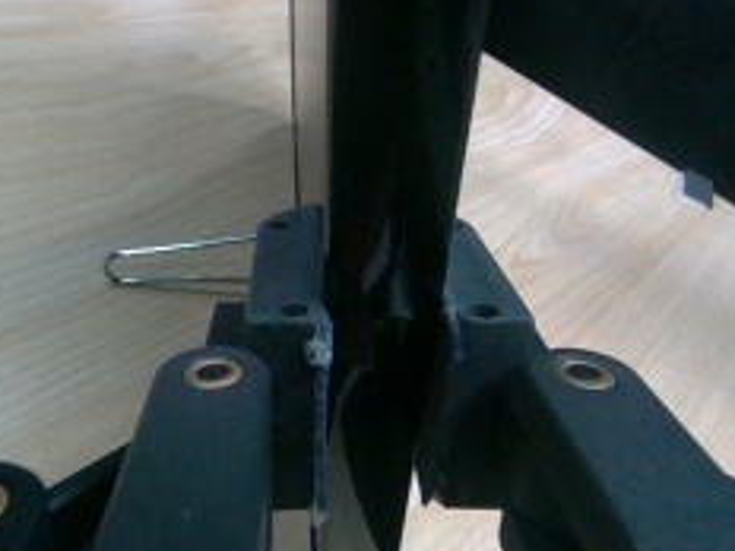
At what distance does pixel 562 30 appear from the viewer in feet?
4.276

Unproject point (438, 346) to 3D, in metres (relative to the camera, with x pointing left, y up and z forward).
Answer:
(-0.008, -0.008, 0.083)

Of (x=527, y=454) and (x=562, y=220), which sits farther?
(x=562, y=220)

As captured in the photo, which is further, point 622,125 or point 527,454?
point 622,125

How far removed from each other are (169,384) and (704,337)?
13.52 inches

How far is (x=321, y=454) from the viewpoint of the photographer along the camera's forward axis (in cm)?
8.2

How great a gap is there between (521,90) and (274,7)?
20.0 cm

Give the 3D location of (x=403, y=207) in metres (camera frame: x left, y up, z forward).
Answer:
(-0.004, 0.008, 0.077)

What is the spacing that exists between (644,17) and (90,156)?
3.823ft

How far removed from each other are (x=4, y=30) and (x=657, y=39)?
1137 mm

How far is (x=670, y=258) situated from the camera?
1.350ft

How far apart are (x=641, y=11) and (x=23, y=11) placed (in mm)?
1117

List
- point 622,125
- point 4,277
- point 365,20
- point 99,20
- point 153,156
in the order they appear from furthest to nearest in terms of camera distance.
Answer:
point 622,125 → point 99,20 → point 153,156 → point 4,277 → point 365,20

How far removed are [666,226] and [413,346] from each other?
1.320 ft

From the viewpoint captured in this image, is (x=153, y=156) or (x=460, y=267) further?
(x=153, y=156)

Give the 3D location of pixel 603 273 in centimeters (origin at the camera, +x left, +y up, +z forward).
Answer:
(-12.1, 0.1, 37.3)

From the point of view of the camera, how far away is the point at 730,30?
45.15 inches

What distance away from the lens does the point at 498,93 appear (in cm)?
52.2

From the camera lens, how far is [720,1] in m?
1.142

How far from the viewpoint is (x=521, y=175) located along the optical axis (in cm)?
42.9

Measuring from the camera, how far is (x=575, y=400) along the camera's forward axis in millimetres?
72

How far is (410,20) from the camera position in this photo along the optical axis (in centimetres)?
6.6

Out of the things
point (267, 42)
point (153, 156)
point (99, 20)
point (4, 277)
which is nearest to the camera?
point (4, 277)
